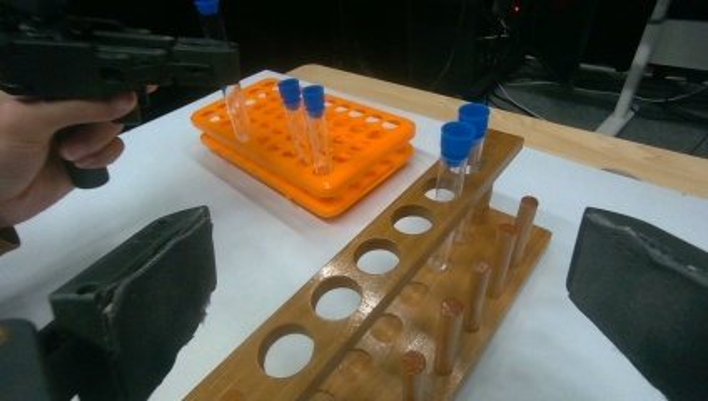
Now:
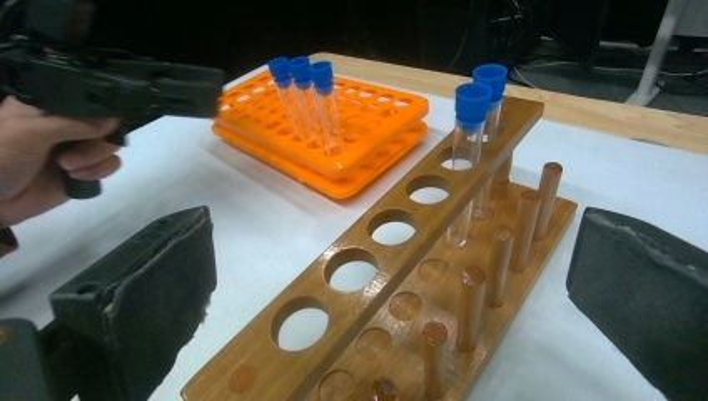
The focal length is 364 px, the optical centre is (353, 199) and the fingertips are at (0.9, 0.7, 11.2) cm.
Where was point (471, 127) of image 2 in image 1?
[455, 163]
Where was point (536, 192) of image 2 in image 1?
[513, 226]
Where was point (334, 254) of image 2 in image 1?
[321, 282]
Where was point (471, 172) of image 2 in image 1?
[453, 205]
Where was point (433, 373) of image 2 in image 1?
[411, 399]
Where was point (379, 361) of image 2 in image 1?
[360, 382]
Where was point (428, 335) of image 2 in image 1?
[407, 363]
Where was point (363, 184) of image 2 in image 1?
[350, 203]
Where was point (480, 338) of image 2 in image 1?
[456, 362]
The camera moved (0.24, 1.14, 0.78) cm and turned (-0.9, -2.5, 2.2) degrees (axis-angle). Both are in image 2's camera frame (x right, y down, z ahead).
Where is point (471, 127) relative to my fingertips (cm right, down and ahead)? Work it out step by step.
In image 1: (455, 163)
Lens distortion: small
With the camera's turn undone = (455, 163) rotated by (0.9, 2.5, -2.2) degrees = (471, 152)
Shift in y = 152 - 127 = 25 px
Pixels from centre = 152 - 199 = -47 px
Depth = (focal length * move down - pixels from centre * move ahead) / shift = (364 * 1.14 - (-47) * 0.78) / 25 = (414.96 - (-36.66)) / 25 = 451.62 / 25 = 18.1 cm
Right of the camera = (x - centre x) * depth / focal length = (471 - 353) * 18.1 / 364 = 5.9 cm
Down from the camera = (y - centre y) * depth / focal length = (127 - 199) * 18.1 / 364 = -3.6 cm
Offset = (right, down, depth) - fingertips = (5.9, -3.6, 18.1) - (0.9, 0.7, 11.2) = (5.0, -4.3, 6.9) cm
If I closed now, would that point be between the fingertips? no
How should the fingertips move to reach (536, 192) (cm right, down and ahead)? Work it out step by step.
In image 1: (513, 226)
Lens distortion: small
With the camera's turn undone = (513, 226) rotated by (0.9, 2.5, -2.2) degrees = (533, 214)
Shift in y = 214 - 192 = 22 px
Pixels from centre = 214 - 199 = 15 px
Depth = (focal length * move down - pixels from centre * move ahead) / shift = (364 * 1.14 - 15 * 0.78) / 22 = (414.96 - 11.7) / 22 = 403.26 / 22 = 18.3 cm
Right of the camera = (x - centre x) * depth / focal length = (536 - 353) * 18.3 / 364 = 9.2 cm
Down from the camera = (y - centre y) * depth / focal length = (192 - 199) * 18.3 / 364 = -0.4 cm
Offset = (right, down, depth) - fingertips = (9.2, -0.4, 18.3) - (0.9, 0.7, 11.2) = (8.3, -1.1, 7.1) cm
If I closed now, would that point be between the fingertips? no
